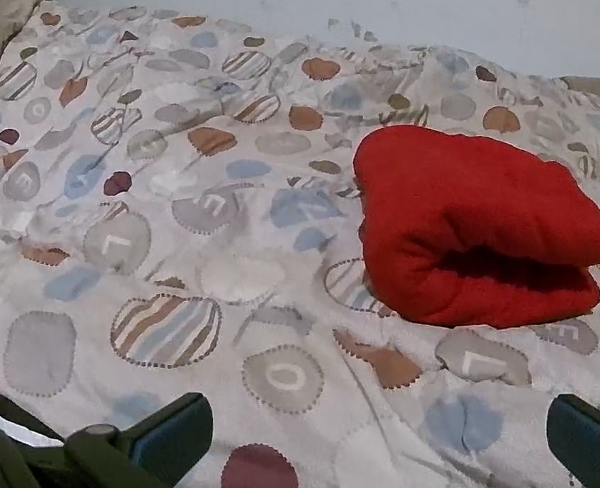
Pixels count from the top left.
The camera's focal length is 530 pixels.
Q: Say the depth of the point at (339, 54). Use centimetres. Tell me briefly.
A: Roughly 85.0cm from the viewpoint.
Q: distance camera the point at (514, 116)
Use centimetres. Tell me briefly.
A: Looks like 74.6cm.
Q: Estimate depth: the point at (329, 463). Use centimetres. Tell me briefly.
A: 25.8cm, roughly.
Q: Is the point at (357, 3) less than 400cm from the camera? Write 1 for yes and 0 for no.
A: 1
